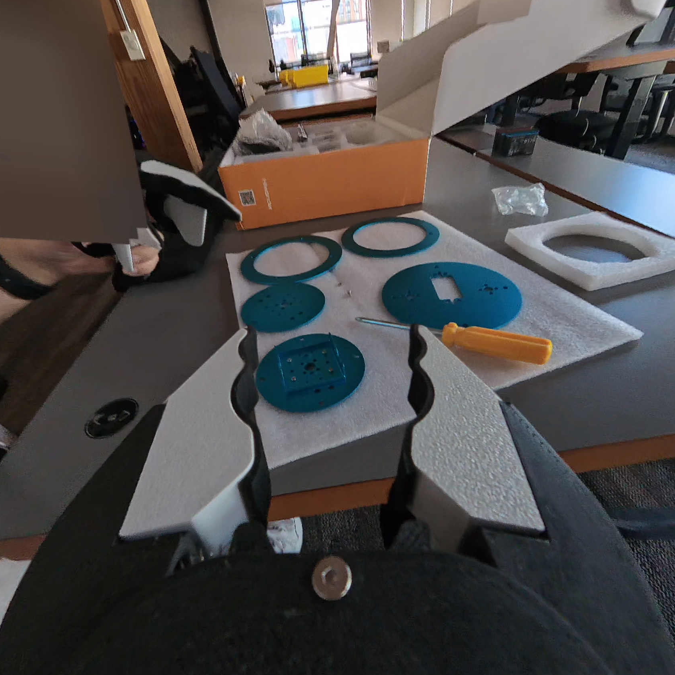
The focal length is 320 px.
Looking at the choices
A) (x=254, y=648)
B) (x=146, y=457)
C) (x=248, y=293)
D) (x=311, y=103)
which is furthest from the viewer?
(x=311, y=103)

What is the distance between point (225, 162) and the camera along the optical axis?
48.0 centimetres

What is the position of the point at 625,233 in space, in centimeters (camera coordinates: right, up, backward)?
(30.0, 10.7, -34.3)

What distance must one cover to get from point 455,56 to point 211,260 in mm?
382

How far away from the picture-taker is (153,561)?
54 millimetres

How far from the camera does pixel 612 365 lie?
0.219 m

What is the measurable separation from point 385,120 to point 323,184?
0.281 metres

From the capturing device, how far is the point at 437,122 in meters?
0.445

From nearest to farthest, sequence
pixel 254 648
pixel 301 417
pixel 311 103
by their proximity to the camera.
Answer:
pixel 254 648, pixel 301 417, pixel 311 103

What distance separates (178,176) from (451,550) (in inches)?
12.28

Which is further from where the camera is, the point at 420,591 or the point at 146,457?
the point at 146,457

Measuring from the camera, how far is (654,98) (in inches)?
68.32

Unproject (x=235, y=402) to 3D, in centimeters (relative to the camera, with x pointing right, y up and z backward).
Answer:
(-2.9, -1.9, -9.1)

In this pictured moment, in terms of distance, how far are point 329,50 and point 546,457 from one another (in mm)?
4334

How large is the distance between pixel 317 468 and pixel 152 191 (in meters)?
0.265

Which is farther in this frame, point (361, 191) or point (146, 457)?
point (361, 191)

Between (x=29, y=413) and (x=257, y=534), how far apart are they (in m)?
1.691

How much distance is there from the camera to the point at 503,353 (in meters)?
0.221

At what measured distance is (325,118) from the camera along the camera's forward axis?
1.396m

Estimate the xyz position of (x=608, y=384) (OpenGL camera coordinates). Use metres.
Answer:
(0.175, -0.031, -0.207)

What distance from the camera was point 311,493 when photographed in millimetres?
172

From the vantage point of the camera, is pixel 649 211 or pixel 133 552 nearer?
pixel 133 552

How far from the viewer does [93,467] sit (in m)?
0.197
